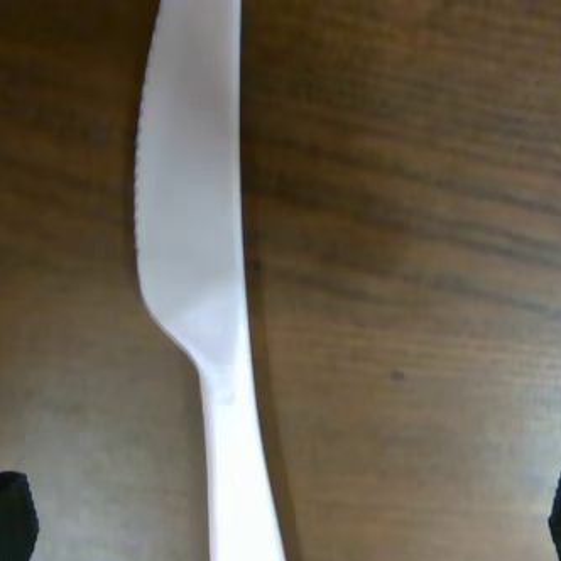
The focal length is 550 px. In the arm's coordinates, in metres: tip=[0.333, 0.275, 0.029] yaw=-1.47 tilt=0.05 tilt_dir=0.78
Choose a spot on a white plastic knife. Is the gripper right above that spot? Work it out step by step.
White plastic knife: at (188, 222)
Going straight down, the gripper lands at: (298, 384)
Gap right in the image ≈ -0.022 m
Gap up in the image ≈ 0.039 m
Image right, in the arm's axes = (cos(yaw), sin(yaw)) = (cos(-1.47), sin(-1.47)) = (0.101, -0.995)
Image up, in the arm's axes = (-sin(yaw), cos(yaw)) = (0.995, 0.101)
Move = gap right * image right + gap up * image up = -0.022 * (0.101, -0.995) + 0.039 * (0.995, 0.101) = (0.037, 0.026) m
New position = tip + move = (0.333, 0.275) + (0.037, 0.026) = (0.370, 0.301) m
Distance to move = sqrt(0.037^2 + 0.026^2) = 0.045 m
Lined up (within 0.02 m)? 0.045 >= 0.02, so no
